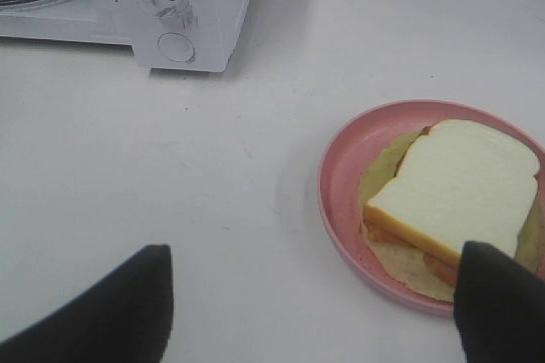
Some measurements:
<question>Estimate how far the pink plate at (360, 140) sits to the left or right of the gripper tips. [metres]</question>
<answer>0.049 metres to the right</answer>
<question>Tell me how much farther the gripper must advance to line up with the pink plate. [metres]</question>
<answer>approximately 0.334 metres</answer>
